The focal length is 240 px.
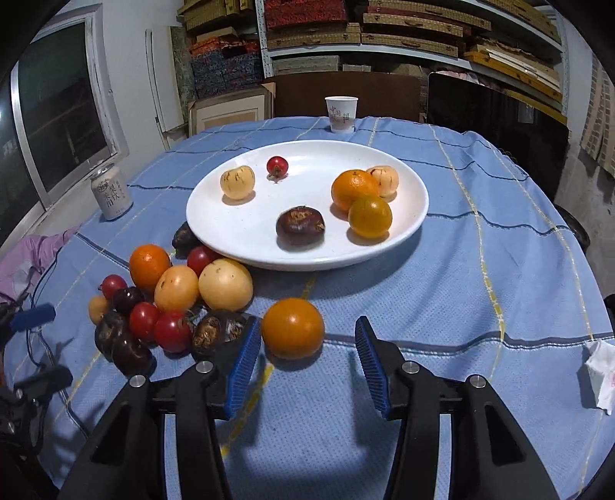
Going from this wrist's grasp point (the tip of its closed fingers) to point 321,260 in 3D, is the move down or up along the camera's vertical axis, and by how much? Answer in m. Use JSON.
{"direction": "up", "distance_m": 0.038}

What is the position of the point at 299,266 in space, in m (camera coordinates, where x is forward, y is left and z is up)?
(0.155, 0.006, -0.003)

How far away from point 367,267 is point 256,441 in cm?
15.4

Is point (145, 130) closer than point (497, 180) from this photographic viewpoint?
No

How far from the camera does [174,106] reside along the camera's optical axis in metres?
1.160

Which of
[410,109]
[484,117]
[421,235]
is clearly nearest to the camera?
[421,235]

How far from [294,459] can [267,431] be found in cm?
2.3

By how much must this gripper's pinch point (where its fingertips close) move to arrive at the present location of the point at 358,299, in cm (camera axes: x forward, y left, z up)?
(4.3, -3.6, 0.9)

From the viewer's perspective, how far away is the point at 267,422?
114 millimetres

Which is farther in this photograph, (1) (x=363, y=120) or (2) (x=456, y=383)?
(1) (x=363, y=120)

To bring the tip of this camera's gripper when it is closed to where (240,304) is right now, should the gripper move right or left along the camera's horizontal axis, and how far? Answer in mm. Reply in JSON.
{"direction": "left", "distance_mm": 50}

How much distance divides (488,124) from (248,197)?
9.913ft

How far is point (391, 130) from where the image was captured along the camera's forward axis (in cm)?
47.7

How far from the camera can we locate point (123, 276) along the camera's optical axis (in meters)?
0.208

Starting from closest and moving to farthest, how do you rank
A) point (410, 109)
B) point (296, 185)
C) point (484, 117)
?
1. point (296, 185)
2. point (410, 109)
3. point (484, 117)

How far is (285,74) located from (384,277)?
4.604 feet

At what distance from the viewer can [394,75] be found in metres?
0.895

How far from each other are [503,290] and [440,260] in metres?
0.067

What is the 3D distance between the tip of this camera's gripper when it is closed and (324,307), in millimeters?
41

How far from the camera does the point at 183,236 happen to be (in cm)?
21.2

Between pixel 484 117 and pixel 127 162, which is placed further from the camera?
pixel 484 117

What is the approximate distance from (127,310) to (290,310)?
14.6 cm

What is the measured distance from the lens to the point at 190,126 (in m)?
1.294

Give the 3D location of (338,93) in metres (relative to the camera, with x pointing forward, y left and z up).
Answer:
(1.048, -0.160, 0.920)

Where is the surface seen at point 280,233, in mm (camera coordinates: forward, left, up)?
(201, 25, 24)

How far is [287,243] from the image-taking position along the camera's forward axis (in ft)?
0.669

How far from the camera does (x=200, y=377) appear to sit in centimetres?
6.9
